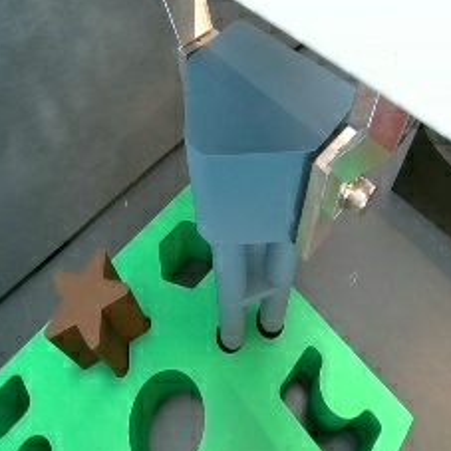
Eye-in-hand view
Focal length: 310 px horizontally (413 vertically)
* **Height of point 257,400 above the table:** 4.9 centimeters
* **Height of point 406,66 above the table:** 23.5 centimeters
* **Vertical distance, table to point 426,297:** 0.0 centimeters
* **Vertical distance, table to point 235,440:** 4.9 centimeters
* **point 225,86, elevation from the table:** 19.3 centimeters
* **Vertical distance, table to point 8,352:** 0.0 centimeters
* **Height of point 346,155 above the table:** 19.9 centimeters
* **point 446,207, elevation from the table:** 2.3 centimeters
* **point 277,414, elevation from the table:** 4.9 centimeters
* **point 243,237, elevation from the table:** 15.7 centimeters
